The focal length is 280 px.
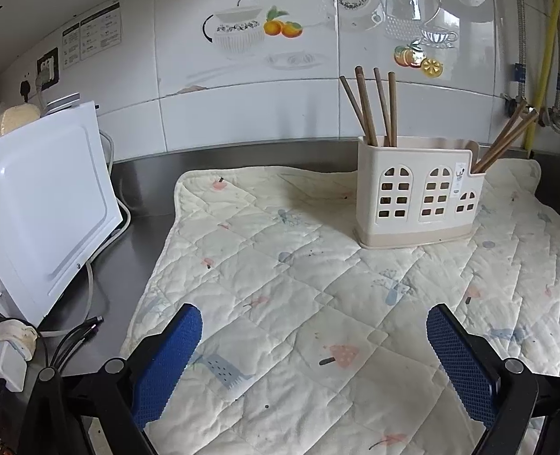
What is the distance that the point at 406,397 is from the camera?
18.2 cm

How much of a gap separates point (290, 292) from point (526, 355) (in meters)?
0.273

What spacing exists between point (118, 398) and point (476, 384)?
0.102 metres

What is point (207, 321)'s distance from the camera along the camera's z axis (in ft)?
0.920

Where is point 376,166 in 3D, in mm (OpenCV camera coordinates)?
(114, -73, 313)

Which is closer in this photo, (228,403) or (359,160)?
(228,403)

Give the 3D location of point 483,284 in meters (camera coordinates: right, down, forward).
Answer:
(0.250, 0.072, 0.274)

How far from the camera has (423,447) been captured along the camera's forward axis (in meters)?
0.140

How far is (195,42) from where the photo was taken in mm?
399

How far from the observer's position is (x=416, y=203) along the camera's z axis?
0.333 metres

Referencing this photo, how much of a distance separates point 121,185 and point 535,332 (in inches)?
28.76

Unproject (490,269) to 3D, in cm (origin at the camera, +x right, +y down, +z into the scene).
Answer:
(27.9, 5.8, 29.3)

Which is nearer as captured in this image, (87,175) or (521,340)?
(521,340)

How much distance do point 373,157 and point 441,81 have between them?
285 millimetres

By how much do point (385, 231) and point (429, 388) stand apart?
220mm

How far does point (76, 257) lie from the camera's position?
0.361 meters

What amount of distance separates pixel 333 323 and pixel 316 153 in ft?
1.014

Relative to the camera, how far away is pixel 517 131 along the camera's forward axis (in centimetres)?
26.0

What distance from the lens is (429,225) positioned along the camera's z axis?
0.350 m

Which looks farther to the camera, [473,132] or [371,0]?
[473,132]

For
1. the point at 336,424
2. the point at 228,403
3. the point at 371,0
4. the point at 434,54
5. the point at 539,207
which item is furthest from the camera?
the point at 539,207

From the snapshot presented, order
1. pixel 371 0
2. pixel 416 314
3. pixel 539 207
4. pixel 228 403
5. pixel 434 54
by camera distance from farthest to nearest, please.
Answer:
pixel 539 207, pixel 434 54, pixel 371 0, pixel 416 314, pixel 228 403

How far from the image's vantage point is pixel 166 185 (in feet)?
1.708
